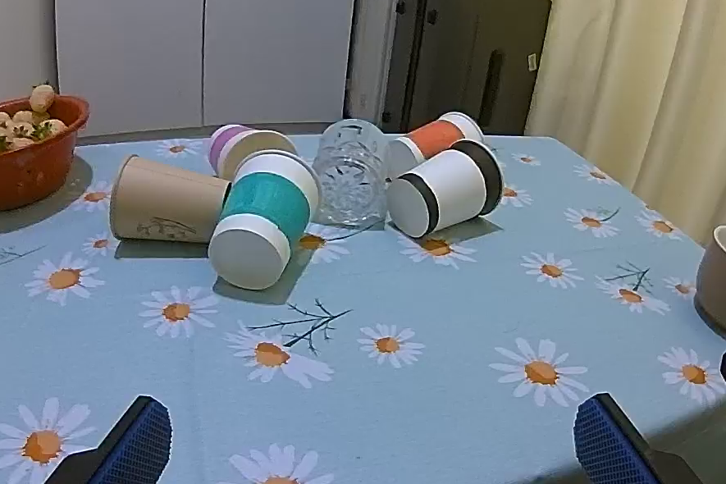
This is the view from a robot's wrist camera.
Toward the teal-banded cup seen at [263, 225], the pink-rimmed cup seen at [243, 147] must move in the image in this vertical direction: down.
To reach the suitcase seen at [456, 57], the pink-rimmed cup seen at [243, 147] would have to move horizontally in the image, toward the right.
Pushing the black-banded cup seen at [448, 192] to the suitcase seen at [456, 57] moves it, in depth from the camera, farther
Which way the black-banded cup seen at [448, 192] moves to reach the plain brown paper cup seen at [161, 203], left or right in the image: left.
